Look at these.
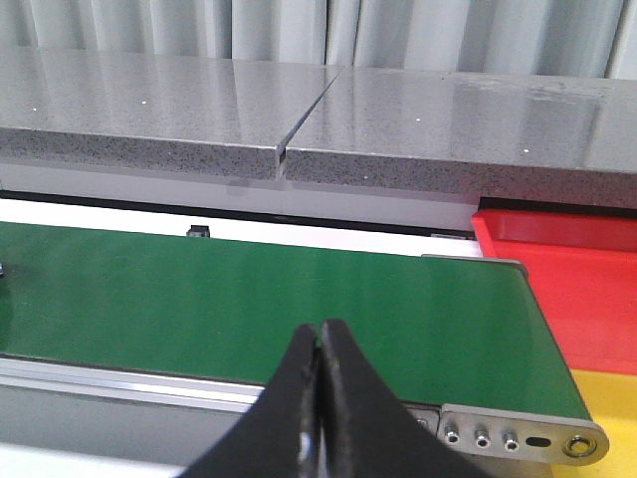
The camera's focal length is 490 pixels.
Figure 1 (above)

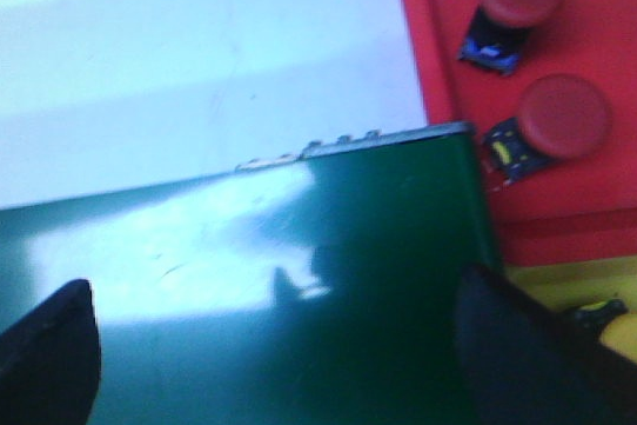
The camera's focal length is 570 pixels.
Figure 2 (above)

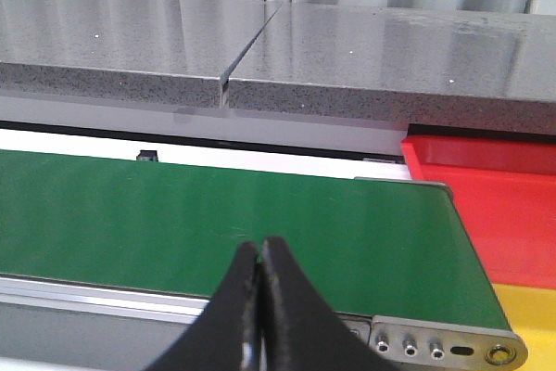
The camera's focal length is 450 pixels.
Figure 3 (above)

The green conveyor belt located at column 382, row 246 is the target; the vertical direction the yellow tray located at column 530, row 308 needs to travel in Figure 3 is up.
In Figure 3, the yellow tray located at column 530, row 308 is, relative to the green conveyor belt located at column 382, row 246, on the right.
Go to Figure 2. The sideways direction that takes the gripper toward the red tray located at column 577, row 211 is right.
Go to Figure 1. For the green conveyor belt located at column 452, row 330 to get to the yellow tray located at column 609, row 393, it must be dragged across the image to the right.
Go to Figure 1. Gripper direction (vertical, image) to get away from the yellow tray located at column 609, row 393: up.
